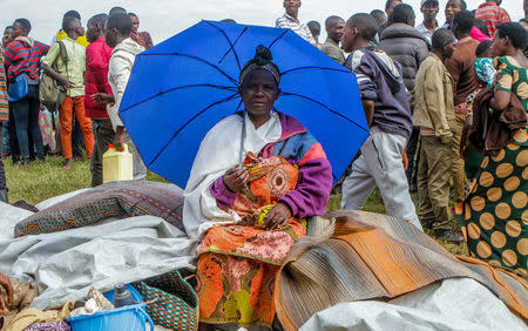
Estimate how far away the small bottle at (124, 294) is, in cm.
264.6
